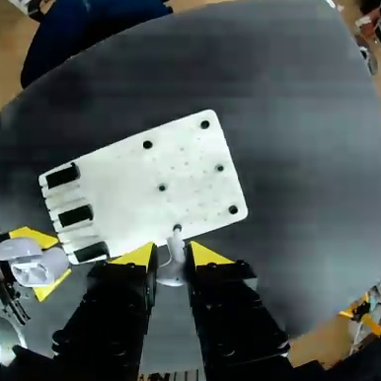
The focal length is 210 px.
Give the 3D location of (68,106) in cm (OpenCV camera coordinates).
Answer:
(-19.3, -12.9, 27.1)

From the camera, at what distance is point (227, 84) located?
0.268 meters

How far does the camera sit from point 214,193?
0.927 feet

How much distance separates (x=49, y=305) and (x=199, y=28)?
0.603m

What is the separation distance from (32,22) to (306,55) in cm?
193.3

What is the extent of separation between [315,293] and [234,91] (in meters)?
0.393

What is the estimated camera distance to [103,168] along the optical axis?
0.911 ft

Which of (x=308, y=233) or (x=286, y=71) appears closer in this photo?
(x=286, y=71)

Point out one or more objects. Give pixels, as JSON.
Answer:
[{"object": "small grey earbud", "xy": [169, 267]}]

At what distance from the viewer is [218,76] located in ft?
0.874

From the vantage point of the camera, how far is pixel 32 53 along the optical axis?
17.47 inches

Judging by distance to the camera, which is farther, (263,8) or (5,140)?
(5,140)

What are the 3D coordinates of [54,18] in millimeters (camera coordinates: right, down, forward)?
(-462, -580, 412)

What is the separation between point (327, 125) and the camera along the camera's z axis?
0.275 meters

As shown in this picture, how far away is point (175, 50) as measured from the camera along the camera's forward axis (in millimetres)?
260

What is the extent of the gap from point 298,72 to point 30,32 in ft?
6.104

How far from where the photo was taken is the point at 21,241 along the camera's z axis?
0.105 metres
